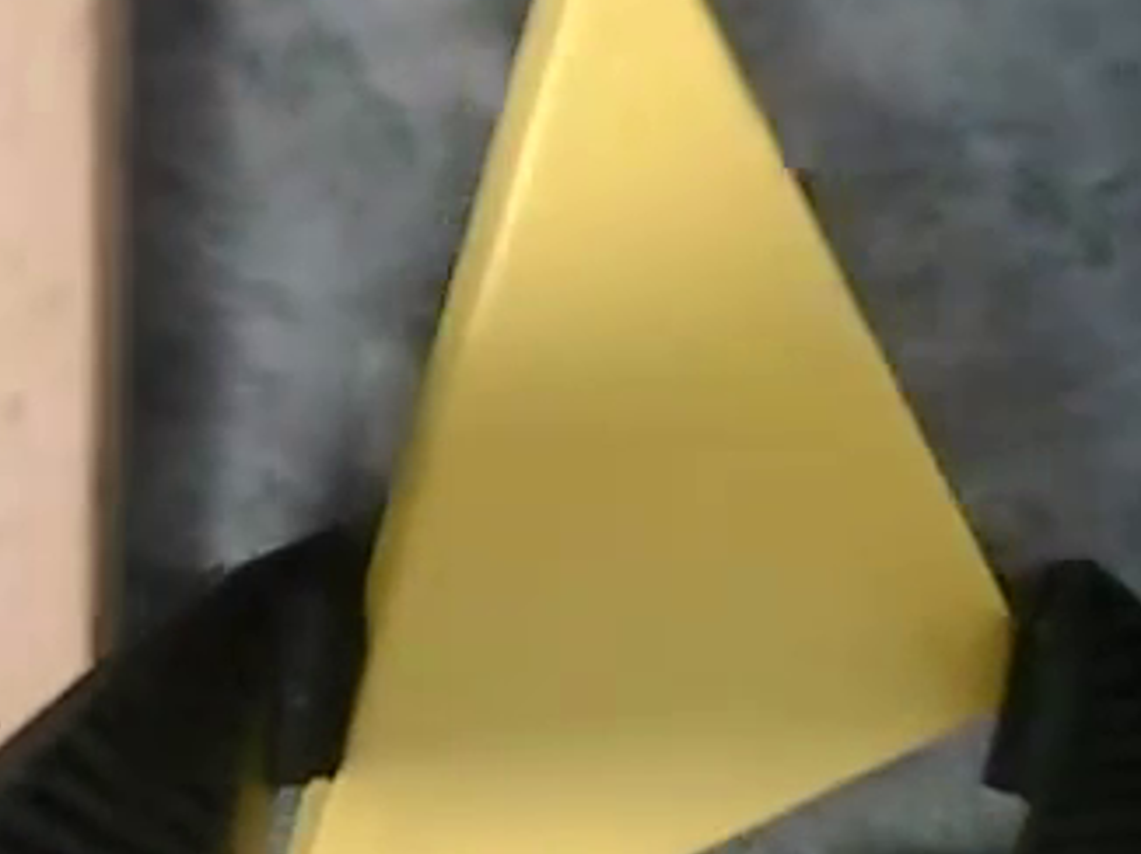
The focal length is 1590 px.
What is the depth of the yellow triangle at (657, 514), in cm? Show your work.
Physical span ~ 4.4 cm
Endpoints: (409, 444), (1002, 613)
Apparent span = sqrt((1002 - 409)**2 + (613 - 444)**2) = 617 px
Distance from the camera = focal length * physical span / apparent span = 1590 * 4.4 / 617 = 11.3 cm
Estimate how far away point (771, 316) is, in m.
0.102
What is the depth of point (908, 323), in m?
0.110
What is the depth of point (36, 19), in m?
0.092
